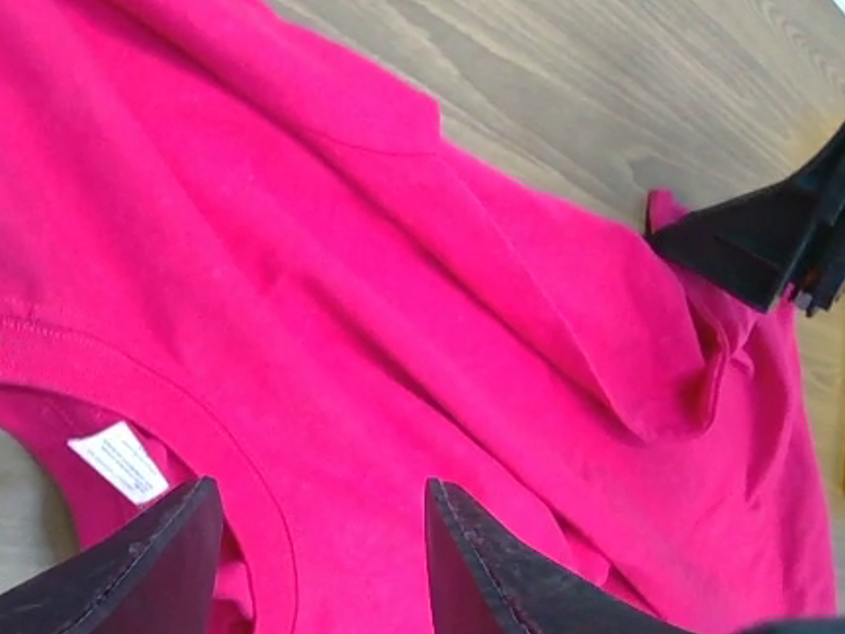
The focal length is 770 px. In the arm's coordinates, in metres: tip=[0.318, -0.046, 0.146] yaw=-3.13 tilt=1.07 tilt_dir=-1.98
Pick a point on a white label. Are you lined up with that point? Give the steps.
White label: at (114, 452)
Spot straight below the gripper: (145, 476)
Gap right in the image ≈ -0.009 m
Gap up in the image ≈ 0.007 m
Image right, in the arm's axes = (cos(yaw), sin(yaw)) = (cos(-3.13), sin(-3.13)) = (-1.000, -0.012)
Image up, in the arm's axes = (-sin(yaw), cos(yaw)) = (0.012, -1.000)
Move = gap right · image right + gap up · image up = -0.009 · (-1.000, -0.012) + 0.007 · (0.012, -1.000) = (0.009, -0.007) m
New position = tip + move = (0.318, -0.046) + (0.009, -0.007) = (0.327, -0.053) m
Distance to move = √(0.009² + (-0.007)²) = 0.011 m
Lined up (within 0.02 m)? 0.011 < 0.02, so yes
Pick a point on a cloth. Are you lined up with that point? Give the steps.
Cloth: at (139, 204)
Spot straight below the gripper: (145, 476)
Gap right in the image ≈ 0.006 m
Gap up in the image ≈ 0.087 m
Image right, in the arm's axes = (cos(yaw), sin(yaw)) = (cos(-3.13), sin(-3.13)) = (-1.000, -0.012)
Image up, in the arm's axes = (-sin(yaw), cos(yaw)) = (0.012, -1.000)
Move = gap right · image right + gap up · image up = 0.006 · (-1.000, -0.012) + 0.087 · (0.012, -1.000) = (-0.005, -0.087) m
New position = tip + move = (0.318, -0.046) + (-0.005, -0.087) = (0.313, -0.133) m
Distance to move = √((-0.005)² + (-0.087)²) = 0.087 m
Lined up (within 0.02 m)? 0.087 ≥ 0.02, so no
